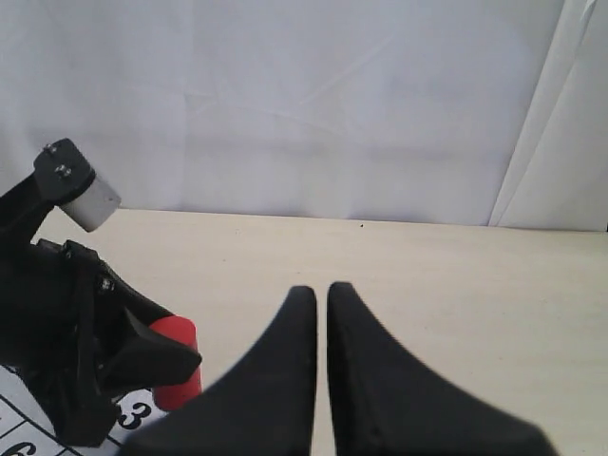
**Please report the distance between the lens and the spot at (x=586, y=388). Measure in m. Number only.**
0.427

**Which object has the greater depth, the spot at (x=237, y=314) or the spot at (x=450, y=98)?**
spot at (x=450, y=98)

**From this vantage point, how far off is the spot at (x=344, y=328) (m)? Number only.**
0.091

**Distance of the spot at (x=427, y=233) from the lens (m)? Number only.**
0.689

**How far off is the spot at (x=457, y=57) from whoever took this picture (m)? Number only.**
0.622

